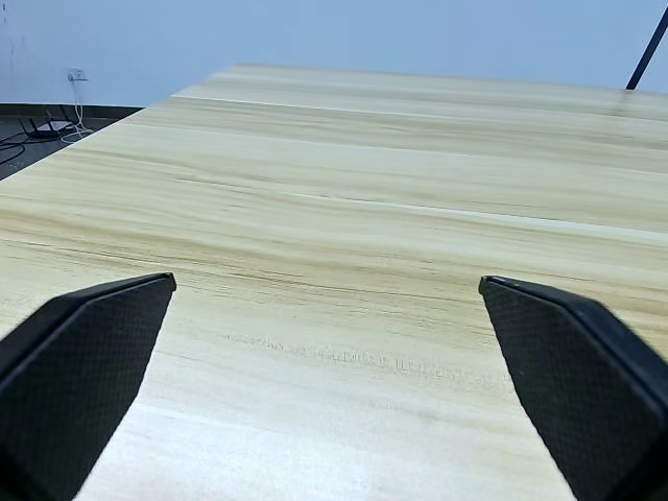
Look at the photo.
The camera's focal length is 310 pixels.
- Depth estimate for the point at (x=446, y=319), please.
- About 19.1 cm
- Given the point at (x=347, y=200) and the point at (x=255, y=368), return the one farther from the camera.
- The point at (x=347, y=200)
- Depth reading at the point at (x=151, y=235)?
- About 24.6 cm
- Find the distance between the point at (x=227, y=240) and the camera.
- About 24.3 cm
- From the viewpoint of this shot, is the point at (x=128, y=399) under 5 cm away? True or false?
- False
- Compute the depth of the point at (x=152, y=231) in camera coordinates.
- About 25.0 cm
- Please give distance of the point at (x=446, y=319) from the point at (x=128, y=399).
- About 16.4 cm
